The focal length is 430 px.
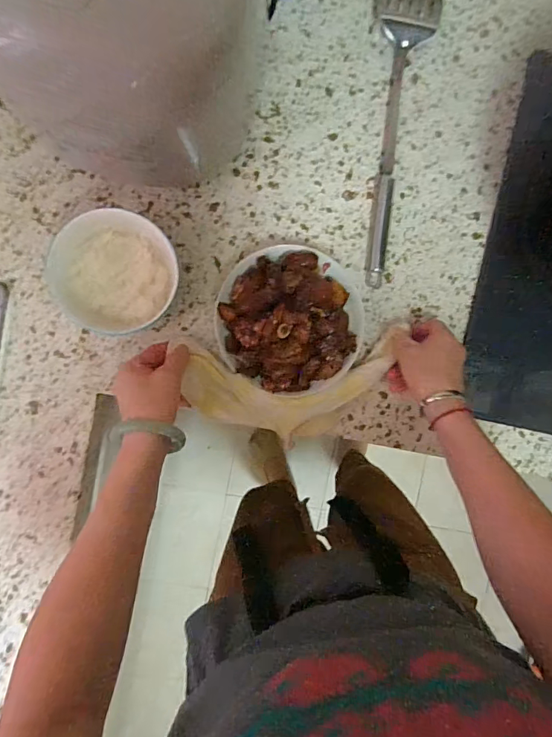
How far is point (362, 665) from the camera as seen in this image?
0.897ft

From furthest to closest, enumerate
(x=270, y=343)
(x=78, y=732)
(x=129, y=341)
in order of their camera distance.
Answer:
(x=129, y=341), (x=270, y=343), (x=78, y=732)

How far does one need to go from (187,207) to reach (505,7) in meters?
0.451

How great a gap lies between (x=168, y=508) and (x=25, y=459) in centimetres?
84.8

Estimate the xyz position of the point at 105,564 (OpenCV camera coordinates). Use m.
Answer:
(-0.139, 0.161, 0.357)

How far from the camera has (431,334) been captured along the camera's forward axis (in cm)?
46.9

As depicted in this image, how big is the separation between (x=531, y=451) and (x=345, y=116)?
1.553ft

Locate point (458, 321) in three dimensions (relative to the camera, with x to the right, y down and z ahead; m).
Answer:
(0.228, -0.058, 0.533)

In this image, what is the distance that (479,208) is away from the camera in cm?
52.9

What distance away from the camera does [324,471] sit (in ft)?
4.550

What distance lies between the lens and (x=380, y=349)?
0.523m

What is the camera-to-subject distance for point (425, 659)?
0.900 feet

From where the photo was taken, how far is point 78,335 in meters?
0.511

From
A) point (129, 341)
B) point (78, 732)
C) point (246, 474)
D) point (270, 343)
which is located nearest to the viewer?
point (78, 732)

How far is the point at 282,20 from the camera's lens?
1.676ft

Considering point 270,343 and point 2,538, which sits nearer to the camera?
point 270,343

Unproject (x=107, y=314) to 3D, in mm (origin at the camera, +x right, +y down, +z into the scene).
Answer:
(-176, -56, 469)

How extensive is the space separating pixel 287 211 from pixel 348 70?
0.580 feet

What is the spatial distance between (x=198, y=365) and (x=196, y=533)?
95.1 cm

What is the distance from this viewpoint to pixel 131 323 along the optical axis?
475 mm

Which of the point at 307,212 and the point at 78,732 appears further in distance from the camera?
the point at 307,212

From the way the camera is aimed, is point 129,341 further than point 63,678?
Yes

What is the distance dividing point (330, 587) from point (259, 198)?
1.410 ft
